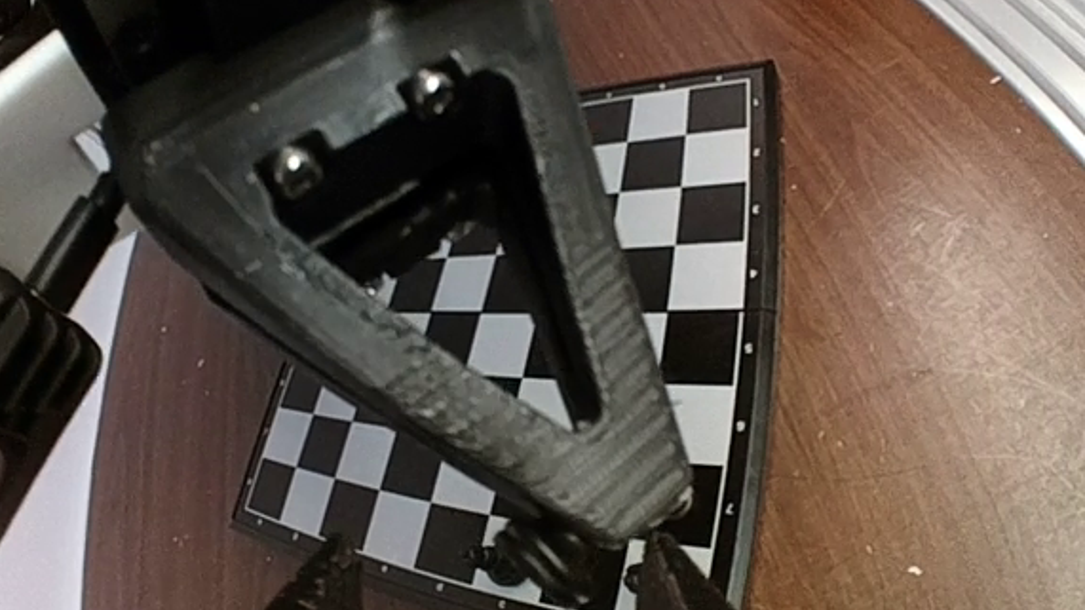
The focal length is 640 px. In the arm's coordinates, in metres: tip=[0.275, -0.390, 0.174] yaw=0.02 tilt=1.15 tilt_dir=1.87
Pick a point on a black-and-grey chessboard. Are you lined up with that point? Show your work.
Black-and-grey chessboard: pixel (686, 149)
Going straight down, the gripper lands at: (726, 598)
Error right in the picture ~ 0.020 m, after correcting for the viewing angle (in raw pixels, the point is left of the landing spot)
Error up in the picture ~ 0.202 m
Picture right, in the arm's axes = (cos(yaw), sin(yaw)) = (cos(0.02), sin(0.02)) = (1.000, 0.020)
Picture up, in the arm's axes = (-sin(yaw), cos(yaw)) = (-0.020, 1.000)
Move = error right * picture right + error up * picture up = 0.020 * (1.000, 0.020) + 0.202 * (-0.020, 1.000) = (0.016, 0.202) m
Goal = tip + move = (0.275, -0.390) + (0.016, 0.202) = (0.291, -0.188) m
Length of the move = sqrt(0.016**2 + 0.202**2) = 0.203 m
Lined up (within 0.02 m)? 0.203 >= 0.02, so no
